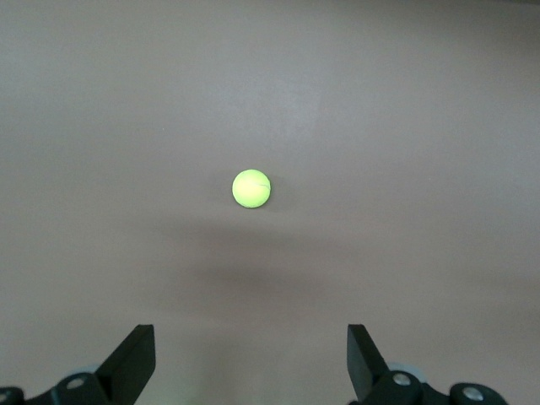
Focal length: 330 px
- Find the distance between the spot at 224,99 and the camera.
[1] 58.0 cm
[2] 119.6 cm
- 1
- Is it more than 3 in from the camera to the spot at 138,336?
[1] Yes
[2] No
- 1
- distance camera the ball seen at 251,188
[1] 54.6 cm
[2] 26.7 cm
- 1
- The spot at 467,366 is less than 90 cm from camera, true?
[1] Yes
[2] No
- 1
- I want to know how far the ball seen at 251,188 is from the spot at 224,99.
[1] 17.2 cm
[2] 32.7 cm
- 1
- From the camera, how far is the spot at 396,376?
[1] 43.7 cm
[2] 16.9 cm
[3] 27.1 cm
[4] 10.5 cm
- 4
